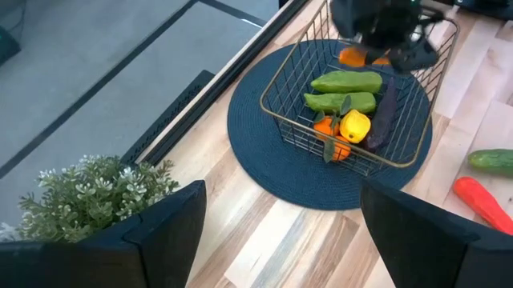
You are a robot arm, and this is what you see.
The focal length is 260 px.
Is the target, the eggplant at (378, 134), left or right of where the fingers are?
right

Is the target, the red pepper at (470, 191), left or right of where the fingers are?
right

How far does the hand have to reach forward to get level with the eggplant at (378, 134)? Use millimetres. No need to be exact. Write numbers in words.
three hundred twenty millimetres

